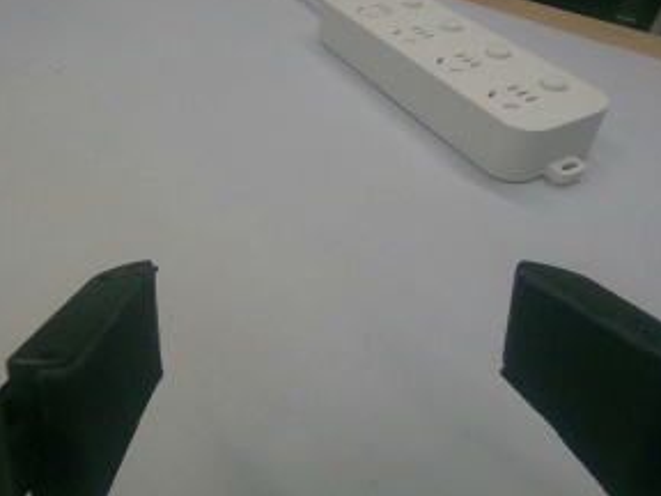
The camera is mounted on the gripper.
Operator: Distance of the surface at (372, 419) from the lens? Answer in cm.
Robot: 16.7 cm
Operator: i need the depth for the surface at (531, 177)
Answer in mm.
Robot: 262 mm
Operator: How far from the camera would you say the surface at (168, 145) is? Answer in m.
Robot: 0.268 m
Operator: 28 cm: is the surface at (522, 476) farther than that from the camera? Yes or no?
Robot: No
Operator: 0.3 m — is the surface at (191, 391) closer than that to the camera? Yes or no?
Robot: Yes
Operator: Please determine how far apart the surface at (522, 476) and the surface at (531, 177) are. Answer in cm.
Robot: 15.3 cm
